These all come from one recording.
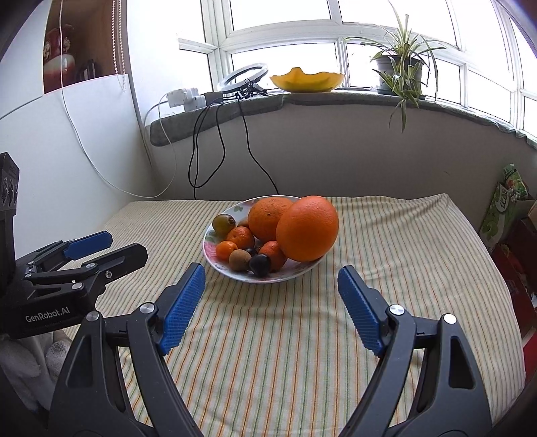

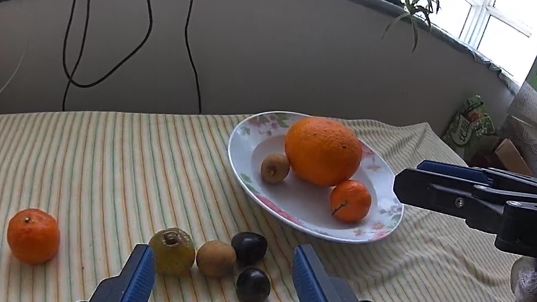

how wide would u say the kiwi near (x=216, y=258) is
2.7 centimetres.
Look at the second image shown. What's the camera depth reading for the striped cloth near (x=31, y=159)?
24.5 centimetres.
